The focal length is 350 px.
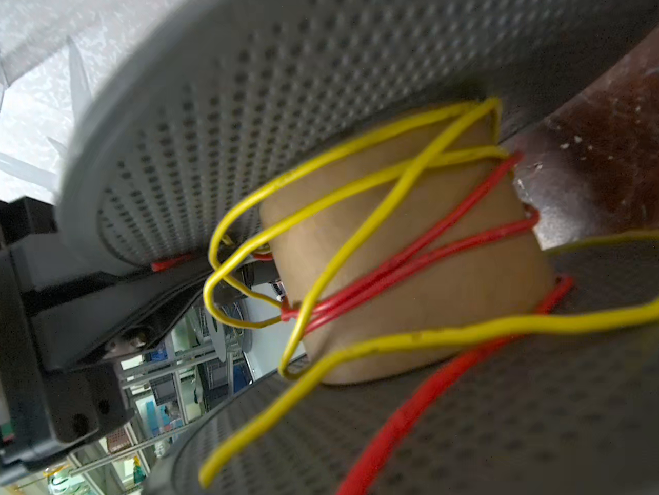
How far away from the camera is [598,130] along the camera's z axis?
0.524 feet

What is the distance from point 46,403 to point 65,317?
0.088 feet

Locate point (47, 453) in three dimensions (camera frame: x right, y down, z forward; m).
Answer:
(-0.097, 0.066, 0.115)

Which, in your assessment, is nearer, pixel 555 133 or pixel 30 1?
pixel 555 133

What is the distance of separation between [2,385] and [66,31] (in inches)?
23.15

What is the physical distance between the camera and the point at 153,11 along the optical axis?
0.536 metres

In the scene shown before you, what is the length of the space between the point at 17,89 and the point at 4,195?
181mm

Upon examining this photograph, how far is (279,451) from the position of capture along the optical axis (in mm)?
72

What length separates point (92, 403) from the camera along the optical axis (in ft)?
0.428

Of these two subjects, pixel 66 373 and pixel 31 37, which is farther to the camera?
pixel 31 37

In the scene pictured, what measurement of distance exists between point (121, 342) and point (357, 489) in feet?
0.439

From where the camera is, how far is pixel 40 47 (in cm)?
49.7

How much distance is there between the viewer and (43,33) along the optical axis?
49.0 cm

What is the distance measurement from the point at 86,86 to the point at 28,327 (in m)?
0.587

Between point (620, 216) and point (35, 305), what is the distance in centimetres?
24.1

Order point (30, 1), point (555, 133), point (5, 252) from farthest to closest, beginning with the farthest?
point (30, 1), point (555, 133), point (5, 252)

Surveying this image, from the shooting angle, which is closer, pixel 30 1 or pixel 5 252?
pixel 5 252

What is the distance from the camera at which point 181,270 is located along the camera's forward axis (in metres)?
0.133

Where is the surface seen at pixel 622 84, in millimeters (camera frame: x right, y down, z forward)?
(122, -63, 150)

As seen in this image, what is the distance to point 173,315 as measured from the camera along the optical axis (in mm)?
163

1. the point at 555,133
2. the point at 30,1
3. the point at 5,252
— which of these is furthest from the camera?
the point at 30,1

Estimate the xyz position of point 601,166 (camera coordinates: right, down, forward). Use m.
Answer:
(0.123, -0.034, 0.161)

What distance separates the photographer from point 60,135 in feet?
1.874
